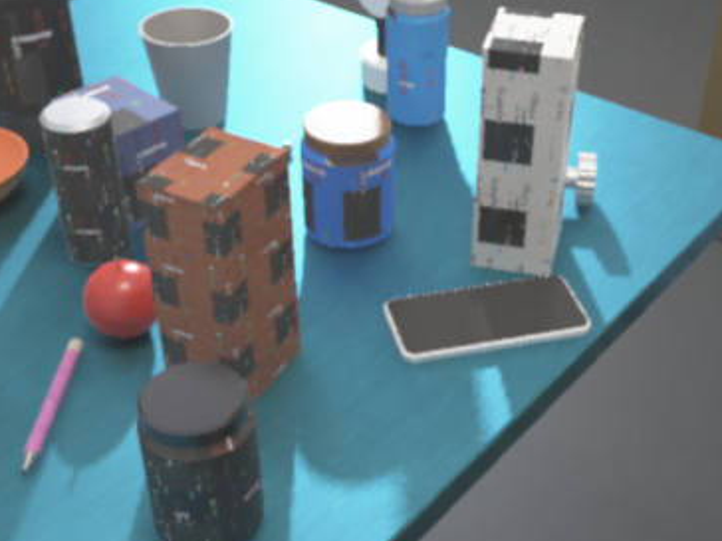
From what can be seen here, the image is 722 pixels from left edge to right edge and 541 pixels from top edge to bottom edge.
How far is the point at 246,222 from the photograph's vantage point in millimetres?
757

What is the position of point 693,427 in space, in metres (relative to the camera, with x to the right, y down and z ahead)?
(0.533, 0.252, 1.809)

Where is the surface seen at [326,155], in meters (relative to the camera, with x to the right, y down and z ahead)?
(-0.028, -0.093, 0.939)

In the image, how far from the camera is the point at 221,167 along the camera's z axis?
2.490 ft

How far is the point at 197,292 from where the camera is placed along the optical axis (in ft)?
2.54

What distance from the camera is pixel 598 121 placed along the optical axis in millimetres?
1171

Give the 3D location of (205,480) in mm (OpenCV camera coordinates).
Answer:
(-91, 124, 679)

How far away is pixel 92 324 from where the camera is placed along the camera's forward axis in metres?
0.89

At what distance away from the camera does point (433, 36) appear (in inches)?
43.44

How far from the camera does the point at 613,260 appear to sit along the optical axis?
97.4 centimetres

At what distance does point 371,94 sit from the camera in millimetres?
1223

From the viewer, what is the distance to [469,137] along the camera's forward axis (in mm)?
1147
